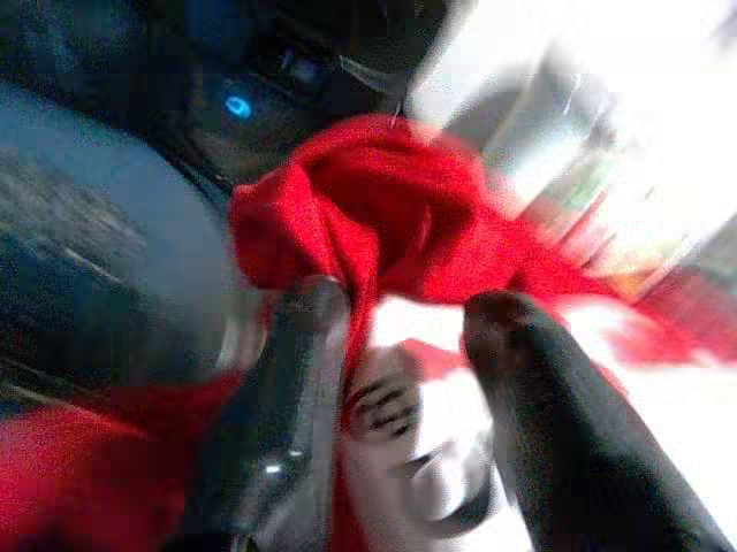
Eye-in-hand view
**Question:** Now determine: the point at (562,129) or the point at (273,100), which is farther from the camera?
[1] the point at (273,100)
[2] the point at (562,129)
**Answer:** 2

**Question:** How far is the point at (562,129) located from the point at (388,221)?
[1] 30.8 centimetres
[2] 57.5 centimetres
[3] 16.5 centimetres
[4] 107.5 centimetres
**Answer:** 2

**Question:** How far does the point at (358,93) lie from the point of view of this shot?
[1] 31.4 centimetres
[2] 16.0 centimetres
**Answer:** 1

